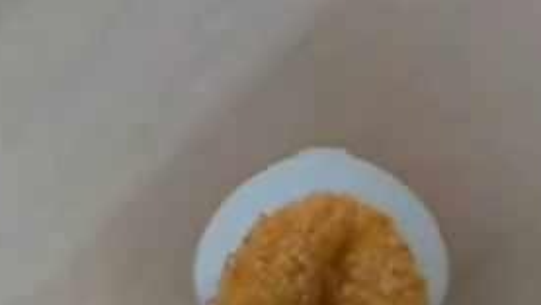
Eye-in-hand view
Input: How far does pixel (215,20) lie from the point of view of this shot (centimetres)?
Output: Roughly 10.8 centimetres.
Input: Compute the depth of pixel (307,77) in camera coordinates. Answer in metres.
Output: It's 0.107 metres away.
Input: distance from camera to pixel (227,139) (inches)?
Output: Roughly 4.3 inches.
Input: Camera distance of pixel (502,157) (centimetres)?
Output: Somewhere near 10.5 centimetres.
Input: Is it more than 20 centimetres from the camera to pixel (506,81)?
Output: Nope.
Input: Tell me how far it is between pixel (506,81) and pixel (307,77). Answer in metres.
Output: 0.032 metres
